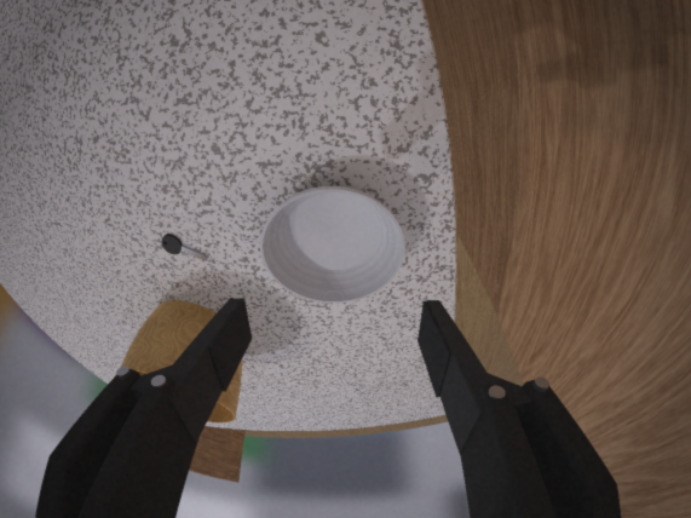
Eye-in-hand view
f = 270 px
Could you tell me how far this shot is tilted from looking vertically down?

About 41 degrees.

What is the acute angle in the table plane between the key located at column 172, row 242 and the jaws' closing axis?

About 29 degrees.

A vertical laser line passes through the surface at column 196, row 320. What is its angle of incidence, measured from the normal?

About 80 degrees.

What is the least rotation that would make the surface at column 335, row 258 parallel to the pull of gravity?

About 90 degrees.

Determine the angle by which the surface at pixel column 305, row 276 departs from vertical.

About 35 degrees.

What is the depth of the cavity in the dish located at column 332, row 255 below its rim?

About 2.3 cm.

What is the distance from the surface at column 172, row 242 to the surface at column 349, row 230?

About 15.2 cm.

